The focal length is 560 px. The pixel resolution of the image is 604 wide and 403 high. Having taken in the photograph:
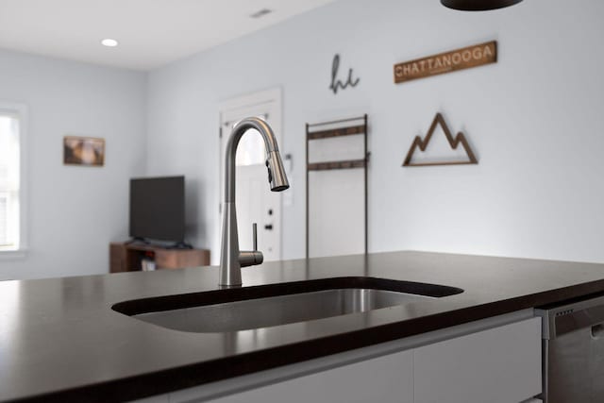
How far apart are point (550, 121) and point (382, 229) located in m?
1.28

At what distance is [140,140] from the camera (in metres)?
6.47

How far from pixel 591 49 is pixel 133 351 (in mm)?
2738

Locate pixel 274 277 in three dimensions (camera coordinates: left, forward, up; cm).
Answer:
(9, 170, -23)

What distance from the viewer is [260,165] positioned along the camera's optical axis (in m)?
4.87

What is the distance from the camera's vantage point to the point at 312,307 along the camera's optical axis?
5.48 ft

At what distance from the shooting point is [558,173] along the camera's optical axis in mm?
2885

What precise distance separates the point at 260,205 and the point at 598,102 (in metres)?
2.82

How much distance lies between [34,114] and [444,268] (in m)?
5.08

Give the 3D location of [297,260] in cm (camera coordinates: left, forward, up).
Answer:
(2, 215, -23)

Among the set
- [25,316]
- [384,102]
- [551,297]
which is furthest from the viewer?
[384,102]

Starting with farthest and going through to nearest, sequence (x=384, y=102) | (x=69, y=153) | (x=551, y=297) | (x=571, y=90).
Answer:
(x=69, y=153) → (x=384, y=102) → (x=571, y=90) → (x=551, y=297)

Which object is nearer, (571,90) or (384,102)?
(571,90)

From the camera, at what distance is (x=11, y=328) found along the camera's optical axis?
0.99 m

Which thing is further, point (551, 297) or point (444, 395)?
point (551, 297)

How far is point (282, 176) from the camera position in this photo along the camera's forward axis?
4.27 feet

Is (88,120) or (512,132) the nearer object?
(512,132)

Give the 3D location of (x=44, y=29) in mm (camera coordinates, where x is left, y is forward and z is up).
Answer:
(2254, 4891, 1506)

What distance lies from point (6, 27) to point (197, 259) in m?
2.63

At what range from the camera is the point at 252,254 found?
4.98ft

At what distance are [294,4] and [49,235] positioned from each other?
355cm

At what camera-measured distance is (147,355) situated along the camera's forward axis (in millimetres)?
828

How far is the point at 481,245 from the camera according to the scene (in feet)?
10.5
